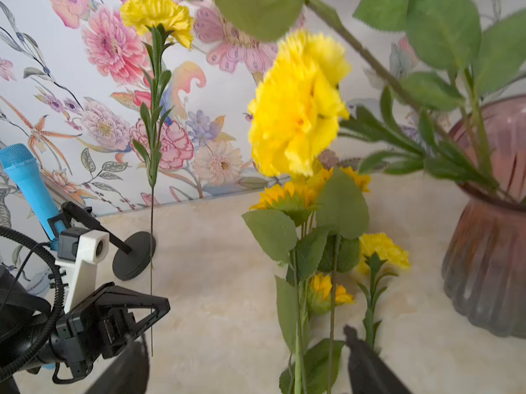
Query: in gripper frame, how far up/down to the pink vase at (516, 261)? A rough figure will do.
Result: Down by 0.06 m
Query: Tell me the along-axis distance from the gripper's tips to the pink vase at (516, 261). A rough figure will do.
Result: 0.13 m
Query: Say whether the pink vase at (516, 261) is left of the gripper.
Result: No
